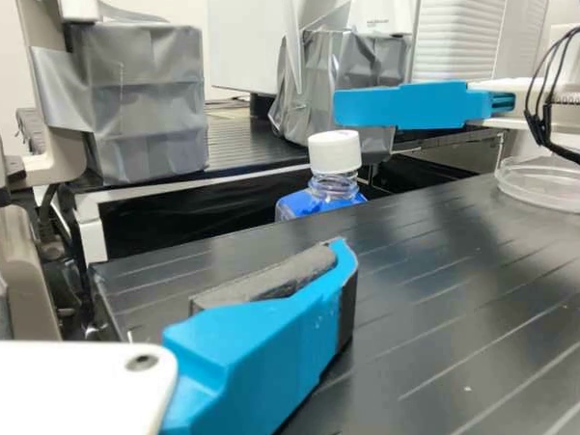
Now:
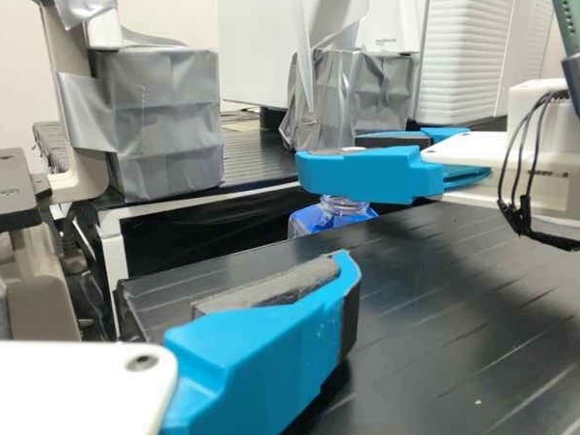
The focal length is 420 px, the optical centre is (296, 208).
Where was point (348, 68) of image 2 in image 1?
[338, 50]
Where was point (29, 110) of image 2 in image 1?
[13, 96]
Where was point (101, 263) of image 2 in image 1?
[79, 249]
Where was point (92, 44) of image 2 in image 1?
[66, 16]
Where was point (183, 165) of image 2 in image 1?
[165, 147]
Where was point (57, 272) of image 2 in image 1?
[32, 258]
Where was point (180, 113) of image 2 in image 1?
[162, 92]
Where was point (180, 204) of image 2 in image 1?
[163, 189]
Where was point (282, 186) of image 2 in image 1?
[270, 172]
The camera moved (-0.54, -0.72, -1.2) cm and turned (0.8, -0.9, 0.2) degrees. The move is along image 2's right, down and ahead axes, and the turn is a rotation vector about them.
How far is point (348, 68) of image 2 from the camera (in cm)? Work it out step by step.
Same point in image 1: (338, 50)
Lens distortion: small
With the camera's turn undone = (338, 50) rotated by (-0.8, 0.9, -0.2) degrees = (344, 56)
Shift in y = 56 - 68 = -12 px
Pixels from centre = 56 - 208 = -152 px
Depth = (focal length · move down - pixels from centre · move ahead) / shift = (420 · (-0.72) - (-152) · (-1.2)) / (-12) = (-302.4 - 182.4) / (-12) = -484.8 / (-12) = 40.4 cm
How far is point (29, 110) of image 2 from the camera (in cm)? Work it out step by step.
Same point in image 1: (13, 96)
Lens distortion: small
With the camera's turn undone = (13, 96) rotated by (-0.8, 0.9, -0.2) degrees = (23, 104)
Shift in x = 23 - 29 = -6 px, too small to triangulate
Estimated depth ≈ 91.4 cm
